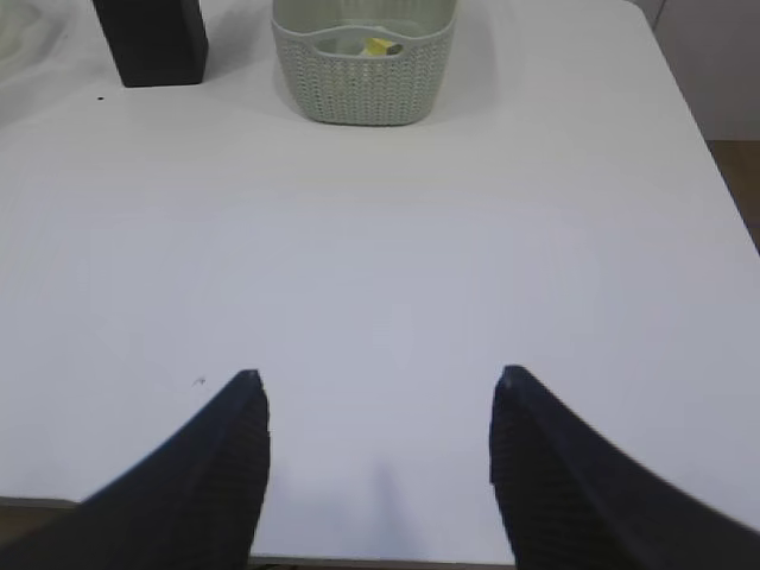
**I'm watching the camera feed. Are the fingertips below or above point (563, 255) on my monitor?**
below

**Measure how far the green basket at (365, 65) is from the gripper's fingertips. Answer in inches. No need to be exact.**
15 in

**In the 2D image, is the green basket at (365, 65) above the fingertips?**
yes

